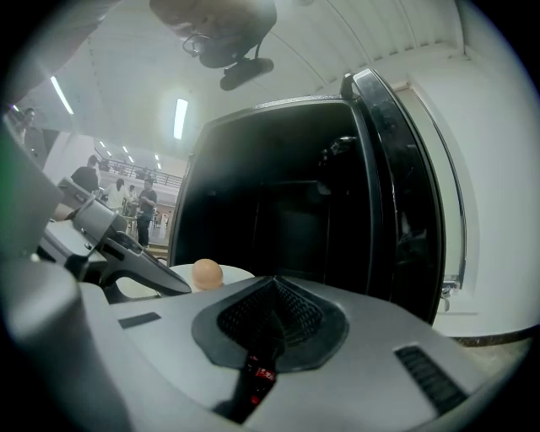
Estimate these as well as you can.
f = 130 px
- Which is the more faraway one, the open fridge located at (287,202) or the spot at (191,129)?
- That's the spot at (191,129).
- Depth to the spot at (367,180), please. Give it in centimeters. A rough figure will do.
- About 13cm from the camera.
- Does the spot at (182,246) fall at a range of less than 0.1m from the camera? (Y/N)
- N.
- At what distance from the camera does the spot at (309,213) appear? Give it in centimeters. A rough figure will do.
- Maybe 44cm.
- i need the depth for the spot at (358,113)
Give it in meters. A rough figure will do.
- Depth: 0.15m.
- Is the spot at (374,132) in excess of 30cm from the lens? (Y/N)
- N.
